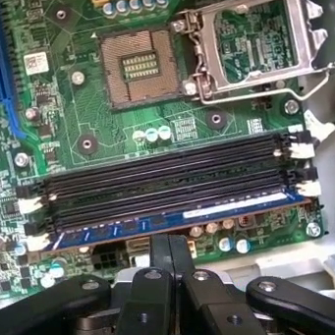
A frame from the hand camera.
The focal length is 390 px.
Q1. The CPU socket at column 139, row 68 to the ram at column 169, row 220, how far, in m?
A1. 0.085 m

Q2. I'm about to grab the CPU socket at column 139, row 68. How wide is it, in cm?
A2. 4.0 cm

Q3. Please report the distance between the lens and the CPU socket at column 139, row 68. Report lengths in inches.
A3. 8.7 in

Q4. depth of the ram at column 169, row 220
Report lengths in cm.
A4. 20.3 cm

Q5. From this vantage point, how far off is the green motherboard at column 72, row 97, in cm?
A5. 22.2 cm

